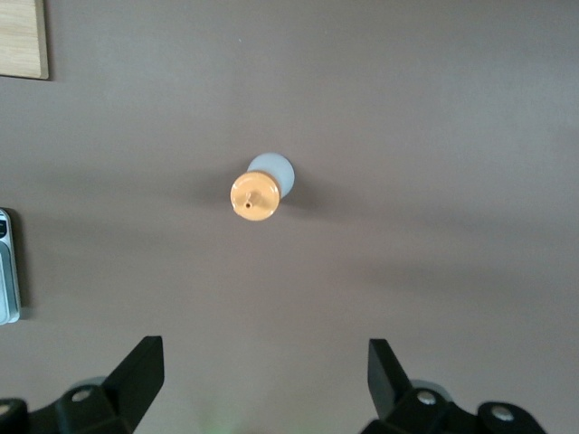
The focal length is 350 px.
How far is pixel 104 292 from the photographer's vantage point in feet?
1.950

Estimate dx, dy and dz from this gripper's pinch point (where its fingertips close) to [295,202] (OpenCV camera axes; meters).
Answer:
(0.017, -0.085, 0.372)

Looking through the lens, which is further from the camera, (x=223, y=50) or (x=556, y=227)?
(x=556, y=227)

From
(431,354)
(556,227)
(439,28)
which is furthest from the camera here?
(431,354)

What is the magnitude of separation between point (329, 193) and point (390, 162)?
0.327ft

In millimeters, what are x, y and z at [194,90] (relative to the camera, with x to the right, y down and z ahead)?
(-140, -184, 502)

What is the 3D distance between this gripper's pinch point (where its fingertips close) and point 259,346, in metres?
0.472

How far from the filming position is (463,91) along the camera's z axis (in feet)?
1.582

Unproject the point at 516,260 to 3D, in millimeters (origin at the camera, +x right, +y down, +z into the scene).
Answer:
(349, 66, 540)

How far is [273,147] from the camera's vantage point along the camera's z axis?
516mm

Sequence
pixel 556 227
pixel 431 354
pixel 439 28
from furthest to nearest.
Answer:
1. pixel 431 354
2. pixel 556 227
3. pixel 439 28

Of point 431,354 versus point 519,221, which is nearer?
point 519,221

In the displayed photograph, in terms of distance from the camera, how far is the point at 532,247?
53.3 centimetres

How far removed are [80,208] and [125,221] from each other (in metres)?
0.074

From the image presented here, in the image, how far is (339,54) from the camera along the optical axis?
47.9 cm

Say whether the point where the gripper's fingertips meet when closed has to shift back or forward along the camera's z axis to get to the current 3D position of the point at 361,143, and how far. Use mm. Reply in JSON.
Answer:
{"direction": "forward", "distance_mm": 344}

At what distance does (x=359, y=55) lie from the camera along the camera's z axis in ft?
1.568

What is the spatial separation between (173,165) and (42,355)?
0.445m

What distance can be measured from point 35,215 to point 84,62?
10.18 inches

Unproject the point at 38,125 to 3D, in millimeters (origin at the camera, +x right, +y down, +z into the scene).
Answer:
(-385, -142, 527)

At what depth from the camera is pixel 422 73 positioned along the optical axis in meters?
0.479

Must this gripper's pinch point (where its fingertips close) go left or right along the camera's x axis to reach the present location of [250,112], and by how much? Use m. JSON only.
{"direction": "left", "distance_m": 0.049}

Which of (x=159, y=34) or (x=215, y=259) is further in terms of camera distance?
(x=215, y=259)

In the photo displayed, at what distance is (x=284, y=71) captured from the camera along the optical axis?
48.8 centimetres

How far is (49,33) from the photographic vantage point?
1.619ft

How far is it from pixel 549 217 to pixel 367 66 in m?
0.353

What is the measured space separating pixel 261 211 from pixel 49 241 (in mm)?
421
